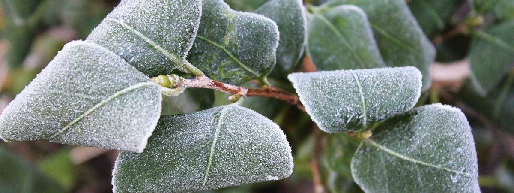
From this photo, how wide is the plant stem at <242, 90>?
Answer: 0.2 centimeters
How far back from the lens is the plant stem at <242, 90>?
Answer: 16.0 centimeters
